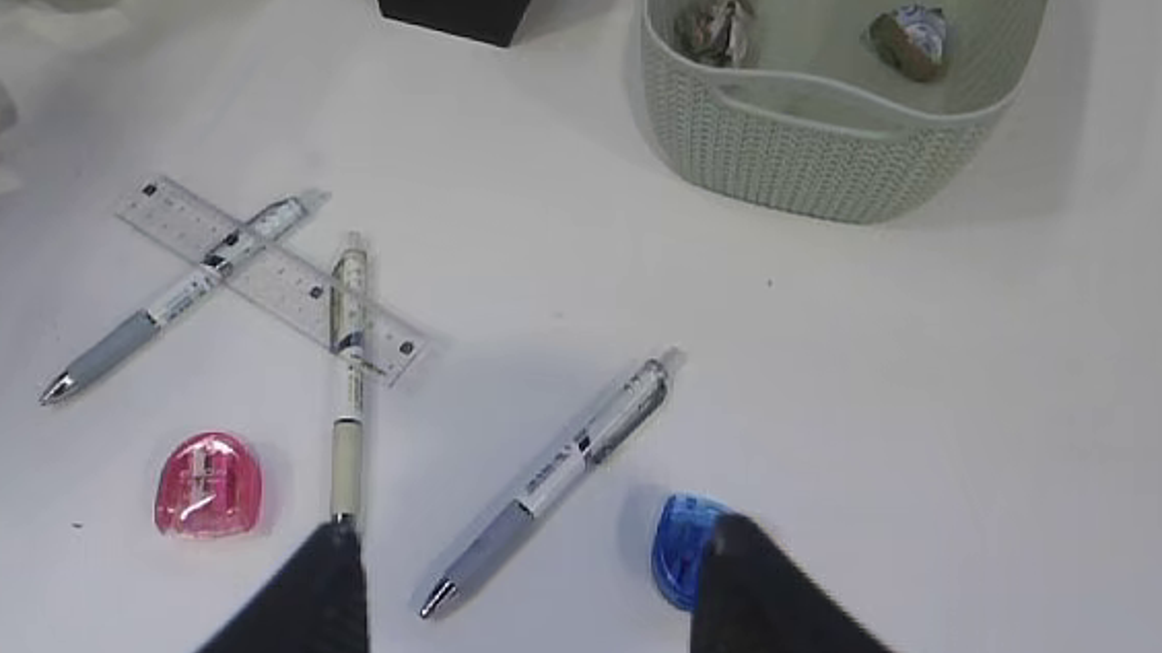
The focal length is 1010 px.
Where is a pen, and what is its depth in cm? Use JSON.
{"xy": [637, 400], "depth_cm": 41.4}
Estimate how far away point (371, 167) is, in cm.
48.6
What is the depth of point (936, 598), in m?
0.38
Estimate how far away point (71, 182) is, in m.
0.49
